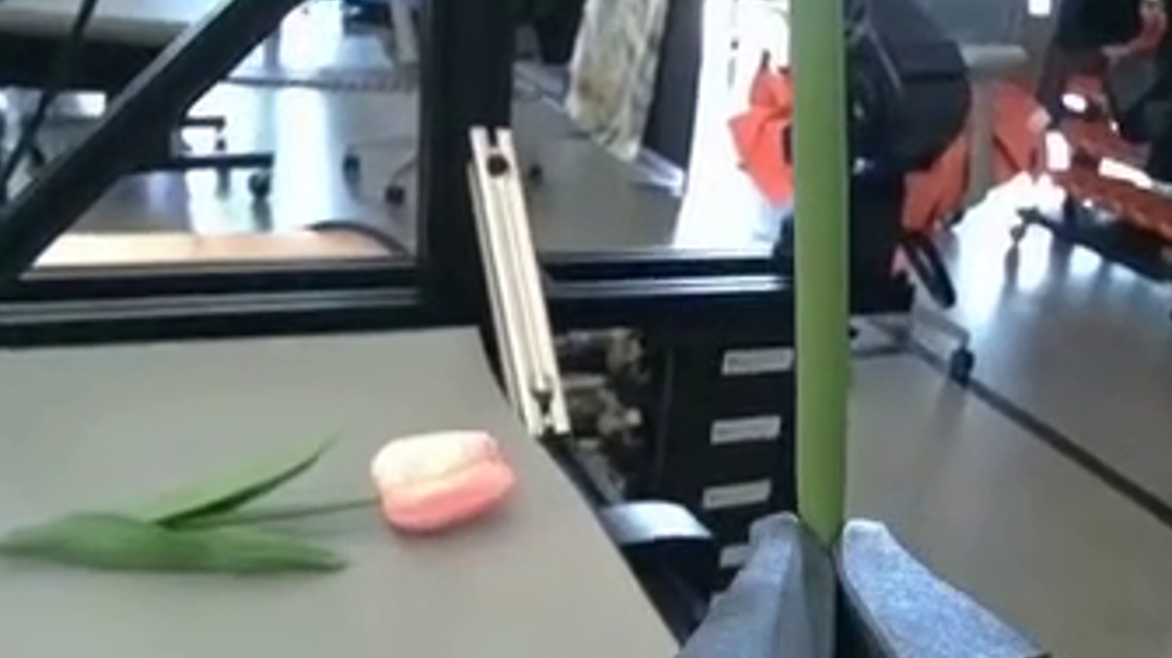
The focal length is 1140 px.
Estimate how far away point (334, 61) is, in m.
3.619
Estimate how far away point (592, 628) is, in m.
0.357
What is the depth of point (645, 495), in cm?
66.1
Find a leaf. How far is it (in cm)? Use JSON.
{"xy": [117, 544], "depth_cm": 35.1}
